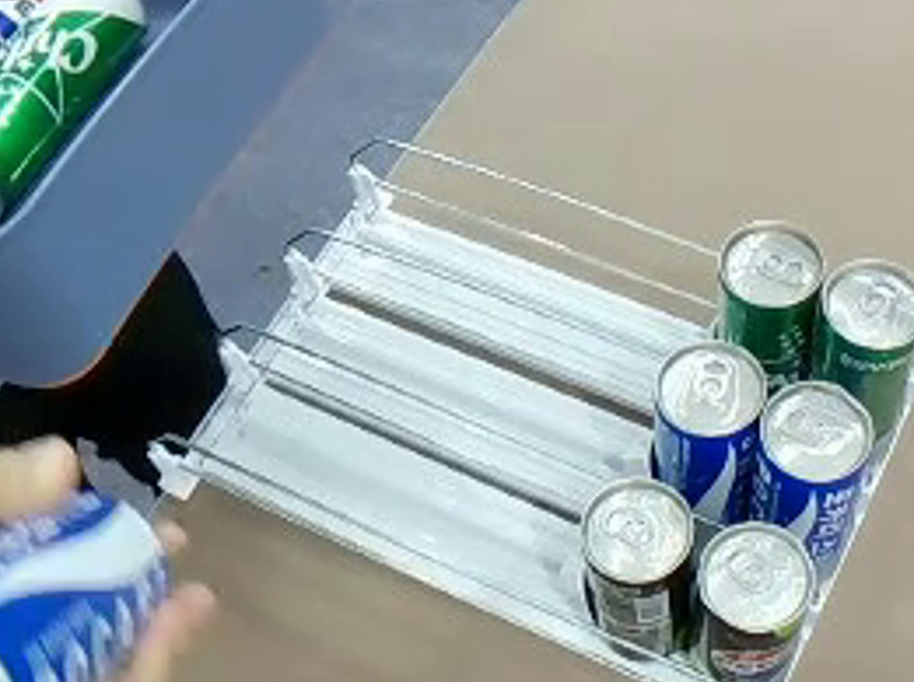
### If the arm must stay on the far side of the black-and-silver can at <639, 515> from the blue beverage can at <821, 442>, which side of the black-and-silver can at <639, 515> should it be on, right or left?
Left

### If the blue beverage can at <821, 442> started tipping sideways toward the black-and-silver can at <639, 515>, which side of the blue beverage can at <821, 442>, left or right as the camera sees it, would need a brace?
Left

